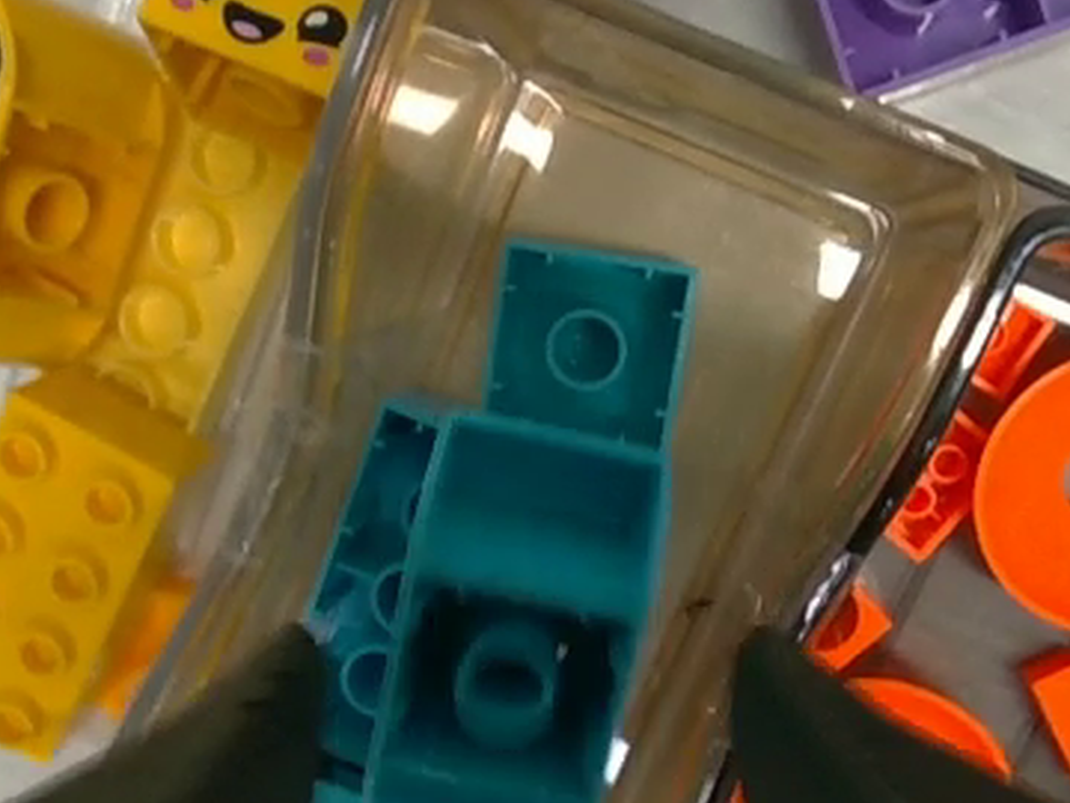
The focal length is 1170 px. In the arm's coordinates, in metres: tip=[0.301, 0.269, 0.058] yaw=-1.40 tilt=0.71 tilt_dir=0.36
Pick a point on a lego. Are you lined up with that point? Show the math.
Lego: pixel (84, 471)
Where the gripper would land if it went straight down: (544, 627)
Gap right in the image ≈ -0.081 m
Gap up in the image ≈ 0.017 m
Image right, in the arm's axes = (cos(yaw), sin(yaw)) = (cos(-1.40), sin(-1.40)) = (0.170, -0.985)
Image up, in the arm's axes = (-sin(yaw), cos(yaw)) = (0.985, 0.170)
Move = gap right · image right + gap up · image up = -0.081 · (0.170, -0.985) + 0.017 · (0.985, 0.170) = (0.003, 0.083) m
New position = tip + move = (0.301, 0.269) + (0.003, 0.083) = (0.304, 0.352) m
Length of the move = √(0.003² + 0.083²) = 0.083 m
Lined up (within 0.02 m)? 0.083 ≥ 0.02, so no
